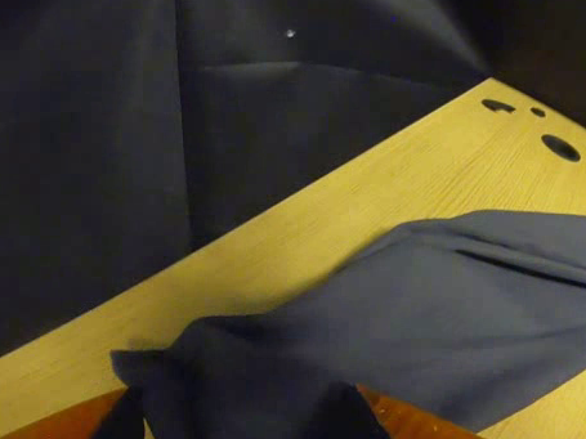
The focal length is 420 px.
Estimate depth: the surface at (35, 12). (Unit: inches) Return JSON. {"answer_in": 13.6}
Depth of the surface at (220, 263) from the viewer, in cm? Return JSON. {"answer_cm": 22.5}
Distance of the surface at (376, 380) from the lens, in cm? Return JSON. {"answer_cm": 17.4}
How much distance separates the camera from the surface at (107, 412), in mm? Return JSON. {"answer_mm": 117}
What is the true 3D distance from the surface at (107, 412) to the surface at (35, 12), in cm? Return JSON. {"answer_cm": 47.3}
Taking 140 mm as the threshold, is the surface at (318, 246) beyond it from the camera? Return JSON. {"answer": true}
